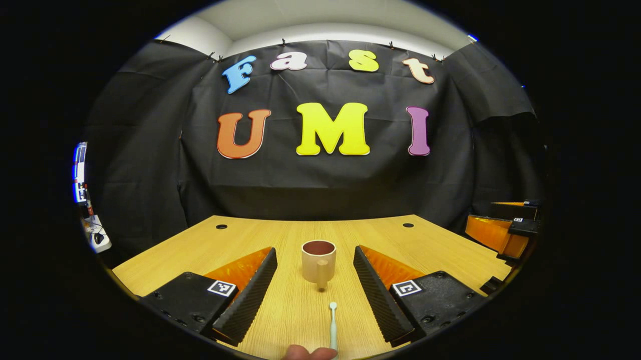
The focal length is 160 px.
Q1. What is the depth value of the surface at (314, 223)?
A1. about 640 mm

Q2. I want to know how far the surface at (314, 223) is from the surface at (302, 125).
A2. about 501 mm

Q3. Is the camera closer to the surface at (346, 242) than to the surface at (316, 177)?
A3. yes

Q4. The surface at (326, 204) is how far from the camera?
A4. about 697 mm

Q5. What is the true 3D distance from the surface at (316, 177) to the surface at (346, 242)?
A5. about 340 mm

Q6. I'm checking: the surface at (234, 179) further than 360 mm from the camera?
A6. yes

Q7. At what distance from the camera does the surface at (418, 154) appear?
A7. about 698 mm

